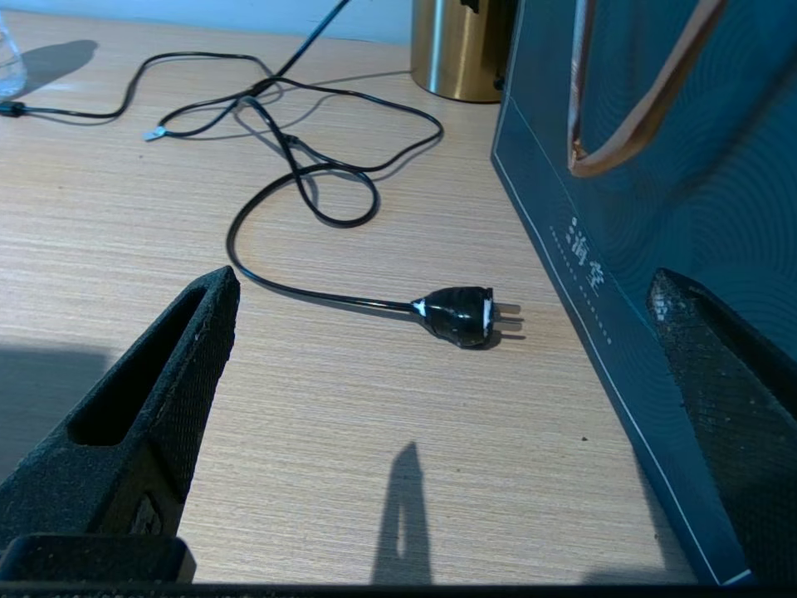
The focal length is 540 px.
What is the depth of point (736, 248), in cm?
18.6
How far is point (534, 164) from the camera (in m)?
0.349
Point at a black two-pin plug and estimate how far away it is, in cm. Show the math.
Location: (456, 310)
Edges: (419, 317), (495, 317)
Apparent span = 495 - 419 = 76 px
True span ≈ 4.1 cm
Distance from the camera = focal length × true span / apparent span = 540 × 4.1 / 76 = 29.1 cm
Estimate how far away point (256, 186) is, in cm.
39.4
